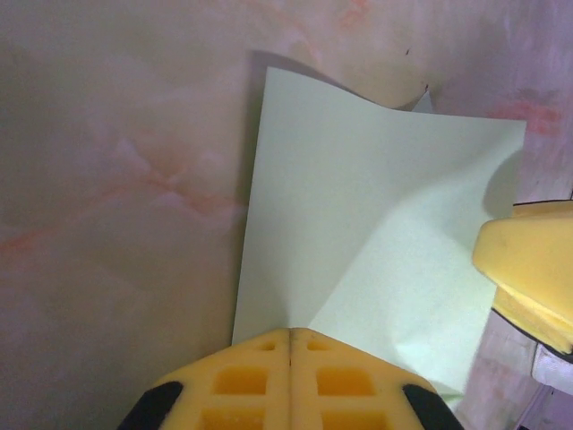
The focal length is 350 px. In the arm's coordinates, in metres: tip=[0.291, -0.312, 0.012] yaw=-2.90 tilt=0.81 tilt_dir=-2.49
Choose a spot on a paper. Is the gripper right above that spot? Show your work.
Paper: at (372, 197)
Where the gripper would land: (290, 324)
Error right in the picture ≈ 0.029 m
Error up in the picture ≈ 0.032 m
Picture right, in the arm's axes = (cos(yaw), sin(yaw)) = (cos(-2.90), sin(-2.90)) = (-0.971, -0.239)
Picture up, in the arm's axes = (-sin(yaw), cos(yaw)) = (0.239, -0.971)
Move = error right * picture right + error up * picture up = 0.029 * (-0.971, -0.239) + 0.032 * (0.239, -0.971) = (-0.021, -0.038) m
Target = tip + move = (0.291, -0.312) + (-0.021, -0.038) = (0.270, -0.350) m
Distance to move = sqrt((-0.021)^2 + (-0.038)^2) = 0.043 m
Lined up (within 0.02 m)? 0.043 >= 0.02, so no
